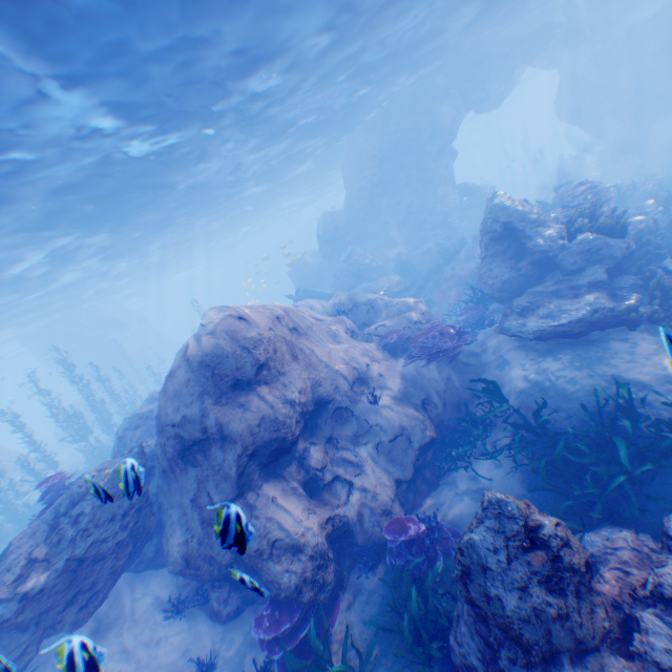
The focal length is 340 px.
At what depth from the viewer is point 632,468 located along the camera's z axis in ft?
19.0

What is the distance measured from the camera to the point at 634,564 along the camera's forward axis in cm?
466

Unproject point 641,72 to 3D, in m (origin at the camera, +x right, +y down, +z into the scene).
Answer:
(20.58, -17.75, 22.67)

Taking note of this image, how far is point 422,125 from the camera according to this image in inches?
986

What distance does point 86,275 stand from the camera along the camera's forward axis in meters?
27.6

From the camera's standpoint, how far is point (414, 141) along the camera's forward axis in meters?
25.7

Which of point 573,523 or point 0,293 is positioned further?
point 0,293

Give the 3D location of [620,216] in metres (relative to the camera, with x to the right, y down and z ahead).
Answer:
(8.82, -3.70, 10.44)

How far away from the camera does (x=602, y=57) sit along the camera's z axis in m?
23.5

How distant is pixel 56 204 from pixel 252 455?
15.5 meters

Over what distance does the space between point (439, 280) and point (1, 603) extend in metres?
20.9

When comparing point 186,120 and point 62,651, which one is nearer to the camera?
point 62,651

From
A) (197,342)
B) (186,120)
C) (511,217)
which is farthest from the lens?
(186,120)

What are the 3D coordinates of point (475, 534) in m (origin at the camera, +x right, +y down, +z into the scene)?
(1.64, 2.35, 3.97)

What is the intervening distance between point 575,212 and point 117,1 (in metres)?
13.6

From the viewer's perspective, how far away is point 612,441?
626 centimetres

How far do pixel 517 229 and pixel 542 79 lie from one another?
55574 millimetres

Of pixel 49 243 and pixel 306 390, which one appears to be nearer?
pixel 306 390

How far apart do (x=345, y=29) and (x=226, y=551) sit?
58.0 ft

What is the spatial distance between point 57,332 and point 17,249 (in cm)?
2729

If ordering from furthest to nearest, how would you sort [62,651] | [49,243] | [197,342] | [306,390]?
[49,243]
[306,390]
[197,342]
[62,651]

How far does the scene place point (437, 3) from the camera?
14641 mm

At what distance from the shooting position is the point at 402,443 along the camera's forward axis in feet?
27.3
